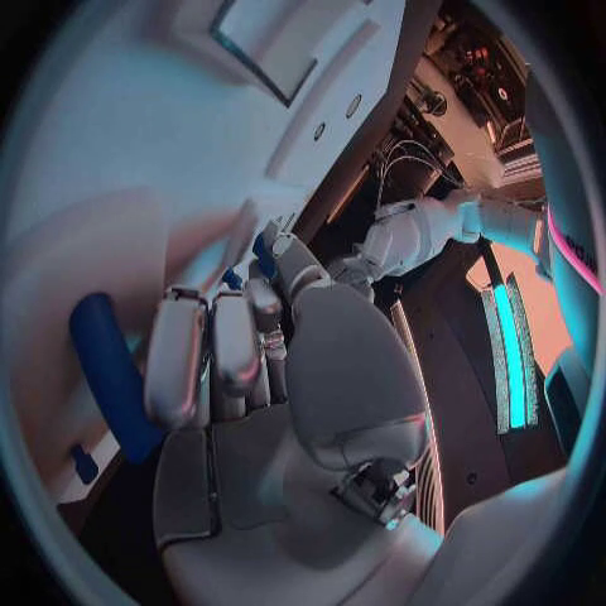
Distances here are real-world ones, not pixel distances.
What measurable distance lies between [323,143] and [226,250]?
114mm

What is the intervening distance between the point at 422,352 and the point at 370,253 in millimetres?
2053

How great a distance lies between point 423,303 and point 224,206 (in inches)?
106.86

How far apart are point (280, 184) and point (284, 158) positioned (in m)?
0.032

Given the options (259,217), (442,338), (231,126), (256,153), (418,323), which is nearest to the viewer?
(231,126)

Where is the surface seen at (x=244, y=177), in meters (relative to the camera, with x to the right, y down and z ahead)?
(-0.031, -0.058, 0.086)

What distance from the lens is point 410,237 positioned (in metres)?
0.250

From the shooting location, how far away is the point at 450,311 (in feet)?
5.076

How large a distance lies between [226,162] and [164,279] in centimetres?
6.1

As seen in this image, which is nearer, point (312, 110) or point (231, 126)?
point (231, 126)

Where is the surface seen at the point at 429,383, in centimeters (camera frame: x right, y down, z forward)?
(136.6, 67.4, 136.5)

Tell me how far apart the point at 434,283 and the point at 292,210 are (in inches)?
107.37

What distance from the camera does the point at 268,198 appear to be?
125 millimetres

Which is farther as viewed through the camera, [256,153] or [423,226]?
[423,226]

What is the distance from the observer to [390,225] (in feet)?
0.807

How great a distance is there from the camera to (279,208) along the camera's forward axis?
6.00 inches

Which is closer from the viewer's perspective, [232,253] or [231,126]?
[231,126]

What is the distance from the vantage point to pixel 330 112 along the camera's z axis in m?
0.095

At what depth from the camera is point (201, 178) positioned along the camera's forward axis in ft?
0.202

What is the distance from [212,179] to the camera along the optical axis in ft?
0.223

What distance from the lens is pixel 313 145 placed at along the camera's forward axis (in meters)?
0.116

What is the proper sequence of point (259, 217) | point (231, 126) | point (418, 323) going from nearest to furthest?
point (231, 126), point (259, 217), point (418, 323)

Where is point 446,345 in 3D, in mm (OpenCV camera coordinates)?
(1606, 378, 1397)
